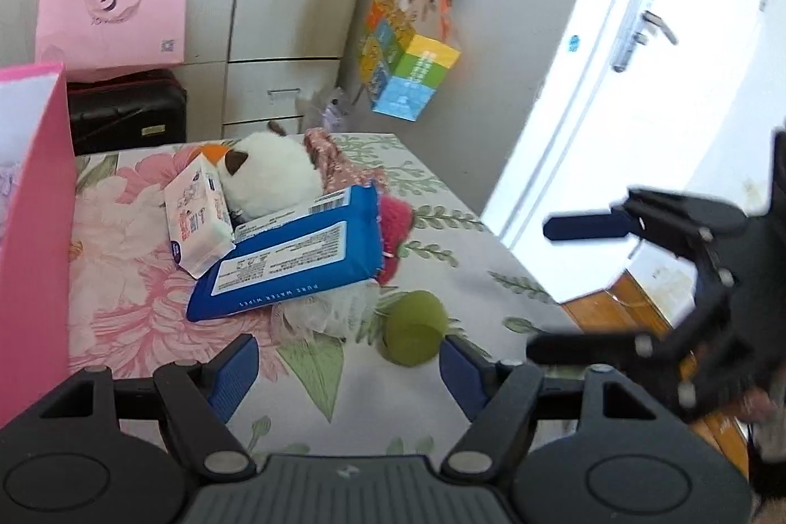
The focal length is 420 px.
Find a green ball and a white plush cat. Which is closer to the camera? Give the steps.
Green ball: at (416, 327), depth ≈ 24.5 cm
White plush cat: at (274, 175), depth ≈ 28.4 cm
Depths: 24.5 < 28.4
Closer to the camera: green ball
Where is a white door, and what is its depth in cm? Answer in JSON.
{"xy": [635, 68], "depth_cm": 62.3}
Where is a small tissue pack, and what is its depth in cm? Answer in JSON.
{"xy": [199, 219], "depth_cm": 26.3}
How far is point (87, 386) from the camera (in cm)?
7.6
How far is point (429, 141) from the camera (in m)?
0.870
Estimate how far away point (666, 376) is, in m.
0.108
